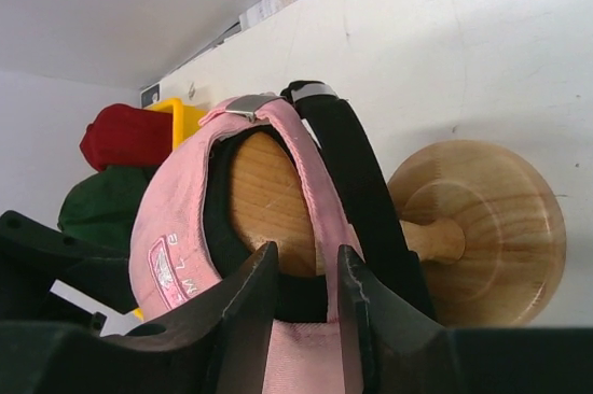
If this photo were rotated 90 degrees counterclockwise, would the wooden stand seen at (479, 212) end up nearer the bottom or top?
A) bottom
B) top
B
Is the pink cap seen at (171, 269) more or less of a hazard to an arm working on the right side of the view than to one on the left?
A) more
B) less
B
